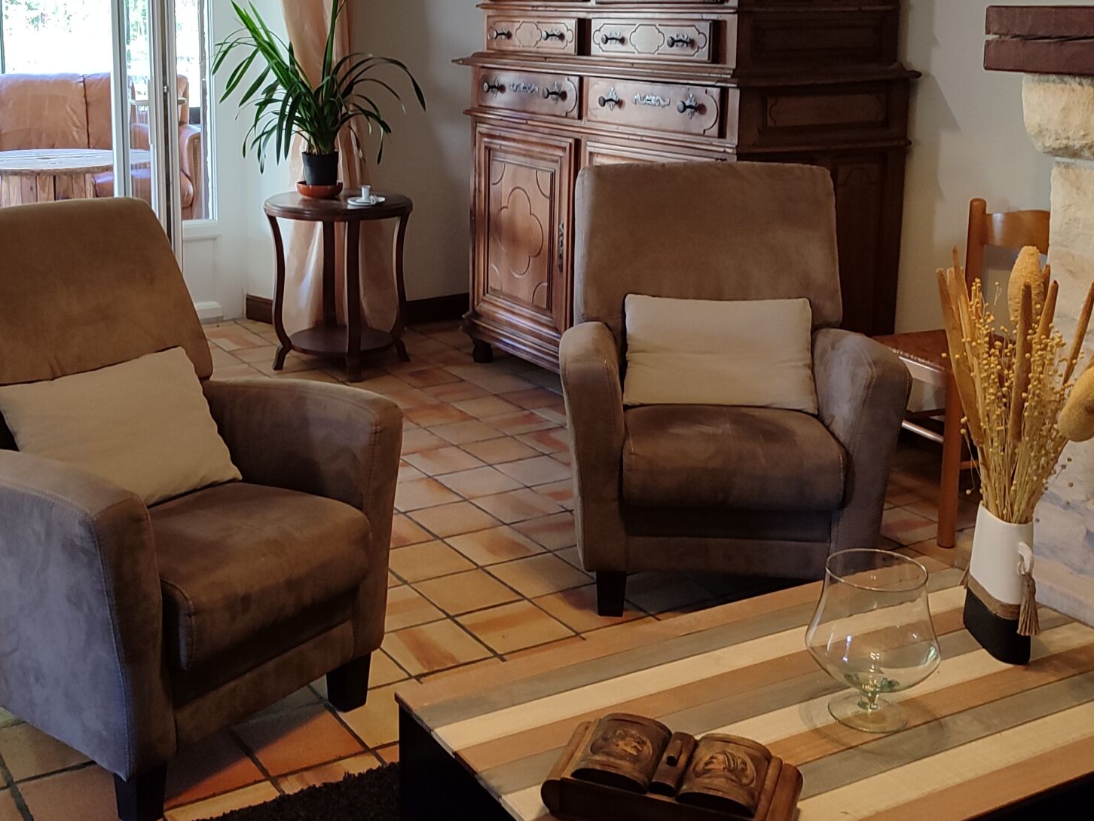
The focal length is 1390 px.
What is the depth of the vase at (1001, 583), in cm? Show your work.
Opposite edges: (1000, 519), (1000, 660)
Physical span: about 21.6 cm
Span in the image = 660 - 519 = 141 px
Distance from the camera = focal length * physical span / span in the image = 1390 * 21.6 / 141 = 212.9 cm
